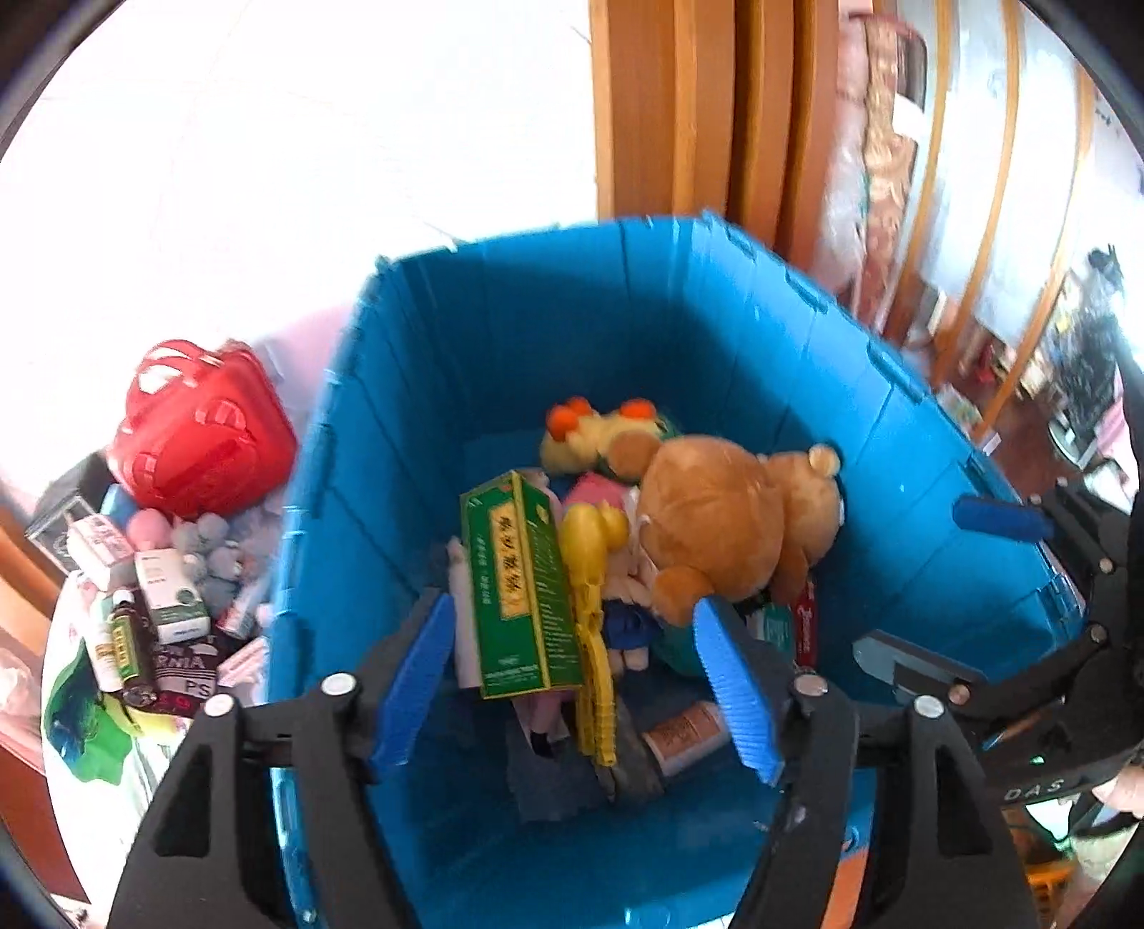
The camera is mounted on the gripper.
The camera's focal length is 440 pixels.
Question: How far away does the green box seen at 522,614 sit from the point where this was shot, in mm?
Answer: 269 mm

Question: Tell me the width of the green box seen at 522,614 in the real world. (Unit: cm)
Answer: 6.4 cm

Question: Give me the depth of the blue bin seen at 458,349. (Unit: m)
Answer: 0.503 m

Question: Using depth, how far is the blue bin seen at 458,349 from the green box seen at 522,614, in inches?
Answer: 13.9 in

